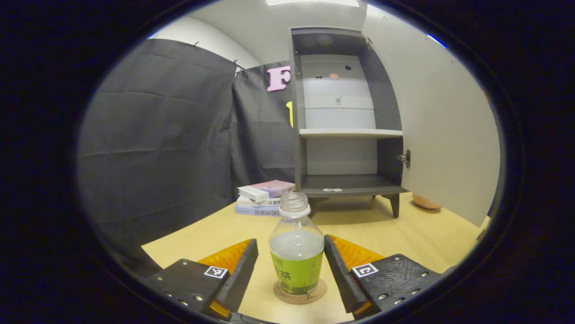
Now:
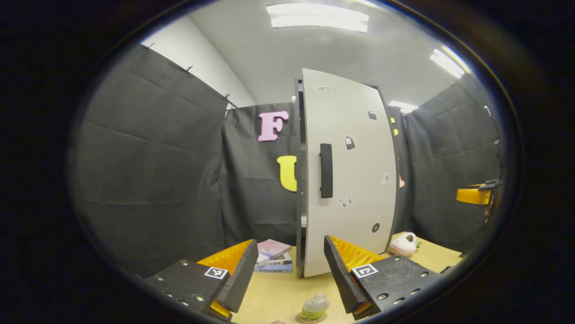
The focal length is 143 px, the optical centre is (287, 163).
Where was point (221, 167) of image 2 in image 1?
[231, 116]
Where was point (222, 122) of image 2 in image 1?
[232, 80]
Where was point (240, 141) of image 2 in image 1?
[250, 94]
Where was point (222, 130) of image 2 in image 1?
[232, 87]
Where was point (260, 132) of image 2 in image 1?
[269, 84]
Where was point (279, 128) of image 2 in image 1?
[287, 79]
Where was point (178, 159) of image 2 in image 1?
[187, 109]
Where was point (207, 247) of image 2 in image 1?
[213, 198]
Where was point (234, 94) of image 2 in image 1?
[241, 59]
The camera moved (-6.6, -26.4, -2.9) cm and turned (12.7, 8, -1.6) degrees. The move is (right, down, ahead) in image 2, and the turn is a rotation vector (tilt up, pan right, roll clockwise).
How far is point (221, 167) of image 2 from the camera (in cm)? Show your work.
In image 1: (231, 116)
Lens distortion: too large to triangulate
Estimated depth ≈ 124.3 cm
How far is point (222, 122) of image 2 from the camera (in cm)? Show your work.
In image 1: (232, 80)
Lens distortion: too large to triangulate
Estimated depth ≈ 134.5 cm
